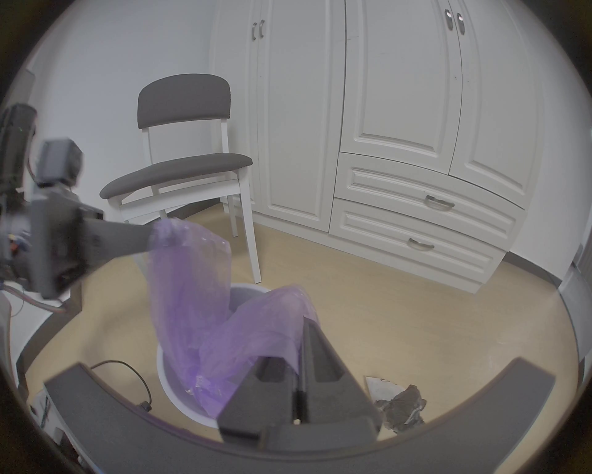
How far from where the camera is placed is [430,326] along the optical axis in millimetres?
406

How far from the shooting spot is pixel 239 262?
686 millimetres

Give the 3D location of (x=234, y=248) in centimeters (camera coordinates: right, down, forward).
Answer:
(-30.5, 5.6, 77.1)

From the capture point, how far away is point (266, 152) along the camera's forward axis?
70.1 cm

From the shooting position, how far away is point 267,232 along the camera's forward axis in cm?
90.9

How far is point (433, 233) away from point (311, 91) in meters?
0.711

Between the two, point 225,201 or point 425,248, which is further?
point 225,201

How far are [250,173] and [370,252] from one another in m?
0.730

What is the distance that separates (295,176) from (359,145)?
11.92 inches

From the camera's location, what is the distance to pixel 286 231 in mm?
895

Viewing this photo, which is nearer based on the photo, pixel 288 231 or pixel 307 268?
pixel 307 268

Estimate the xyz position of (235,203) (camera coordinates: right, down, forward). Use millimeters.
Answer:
(-389, -223, 985)

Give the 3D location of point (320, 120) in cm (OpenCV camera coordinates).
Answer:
(9.3, -44.2, 52.0)

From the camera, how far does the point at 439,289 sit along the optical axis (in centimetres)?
53.6

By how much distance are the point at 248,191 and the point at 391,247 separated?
0.597m

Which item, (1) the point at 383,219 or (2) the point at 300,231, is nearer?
(1) the point at 383,219

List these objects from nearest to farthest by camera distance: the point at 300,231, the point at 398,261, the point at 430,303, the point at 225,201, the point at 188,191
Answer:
the point at 188,191, the point at 430,303, the point at 398,261, the point at 300,231, the point at 225,201

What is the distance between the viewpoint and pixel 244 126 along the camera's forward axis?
0.682m

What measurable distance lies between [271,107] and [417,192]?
67.9 centimetres

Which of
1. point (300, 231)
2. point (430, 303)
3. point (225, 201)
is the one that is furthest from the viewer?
point (225, 201)

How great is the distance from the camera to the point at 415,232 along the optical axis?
0.535 metres

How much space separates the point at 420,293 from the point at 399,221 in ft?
1.022

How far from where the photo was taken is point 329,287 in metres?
0.581
